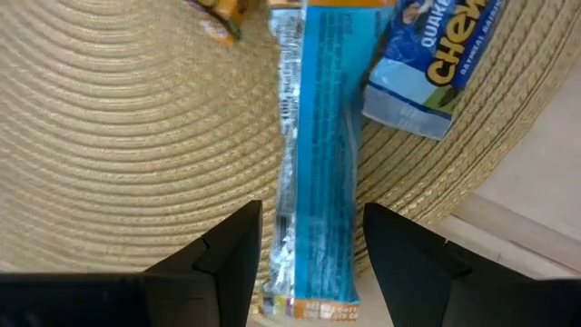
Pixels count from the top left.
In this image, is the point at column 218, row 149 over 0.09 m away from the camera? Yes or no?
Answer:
Yes
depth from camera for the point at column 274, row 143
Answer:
0.128 m
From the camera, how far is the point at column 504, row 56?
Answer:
0.111 m
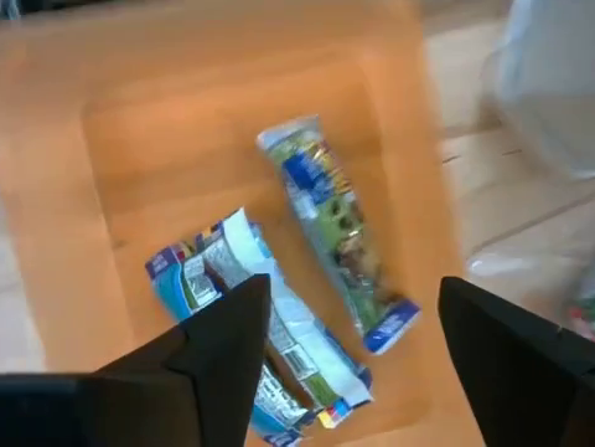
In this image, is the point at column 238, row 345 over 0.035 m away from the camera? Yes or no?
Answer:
Yes
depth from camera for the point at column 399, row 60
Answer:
0.236 m
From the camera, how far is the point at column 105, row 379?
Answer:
0.039 m
